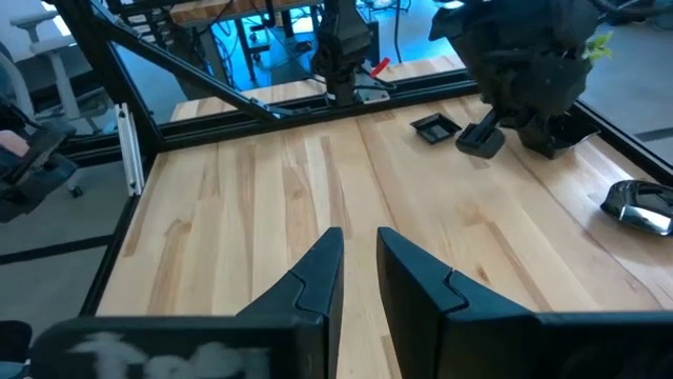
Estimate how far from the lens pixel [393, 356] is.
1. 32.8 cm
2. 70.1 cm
1. 32.8 cm
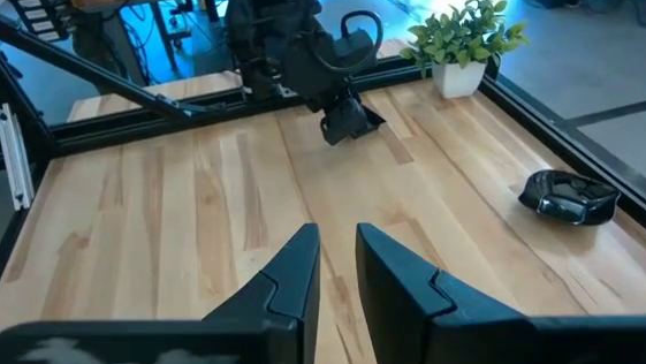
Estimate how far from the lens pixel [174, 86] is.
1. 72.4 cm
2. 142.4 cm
1. 72.4 cm
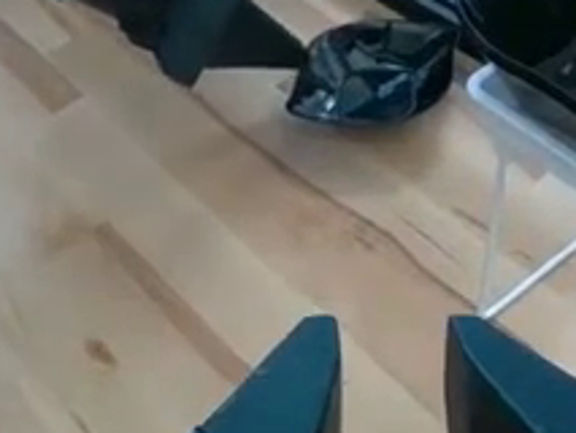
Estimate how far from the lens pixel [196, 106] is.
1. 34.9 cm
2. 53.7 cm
2. 53.7 cm
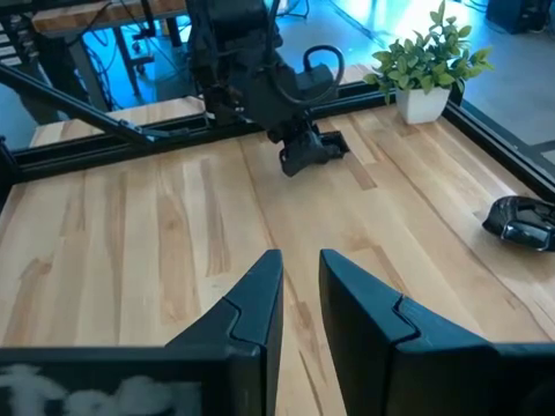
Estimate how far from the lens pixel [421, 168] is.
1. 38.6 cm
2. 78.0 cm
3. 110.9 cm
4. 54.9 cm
4. 54.9 cm
